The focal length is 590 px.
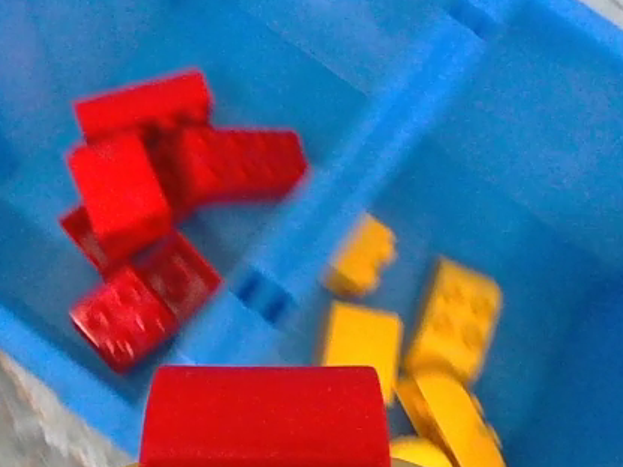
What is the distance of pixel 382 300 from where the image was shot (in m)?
0.30

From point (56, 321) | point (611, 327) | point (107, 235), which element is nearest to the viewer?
point (107, 235)

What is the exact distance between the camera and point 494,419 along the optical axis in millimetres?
298

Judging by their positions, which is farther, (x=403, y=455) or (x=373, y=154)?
(x=403, y=455)

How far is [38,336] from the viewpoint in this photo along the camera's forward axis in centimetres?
21.5

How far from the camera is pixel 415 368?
0.906ft

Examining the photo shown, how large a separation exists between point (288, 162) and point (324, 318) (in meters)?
0.08

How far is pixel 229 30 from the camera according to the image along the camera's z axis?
33.1 centimetres

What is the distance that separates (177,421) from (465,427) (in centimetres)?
22.0

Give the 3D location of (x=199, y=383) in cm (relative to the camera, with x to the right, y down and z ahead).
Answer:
(-1.4, 1.9, 7.0)

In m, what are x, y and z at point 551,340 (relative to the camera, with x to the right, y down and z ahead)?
(0.126, 0.057, 0.318)

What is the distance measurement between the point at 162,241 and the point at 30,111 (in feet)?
0.28

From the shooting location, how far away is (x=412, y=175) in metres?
0.33

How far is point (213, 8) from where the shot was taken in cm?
33.2

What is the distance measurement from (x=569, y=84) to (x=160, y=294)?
194 mm

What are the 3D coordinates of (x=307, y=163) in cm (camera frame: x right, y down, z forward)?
(-0.3, -3.7, 31.7)

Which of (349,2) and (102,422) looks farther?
(349,2)

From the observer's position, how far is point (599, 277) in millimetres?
333

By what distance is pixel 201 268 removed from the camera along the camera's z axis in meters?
0.27

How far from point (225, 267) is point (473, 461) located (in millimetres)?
145

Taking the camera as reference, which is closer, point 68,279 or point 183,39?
point 68,279

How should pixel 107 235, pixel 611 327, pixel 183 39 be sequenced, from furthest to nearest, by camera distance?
pixel 183 39, pixel 611 327, pixel 107 235

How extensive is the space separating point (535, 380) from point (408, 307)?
0.08 m
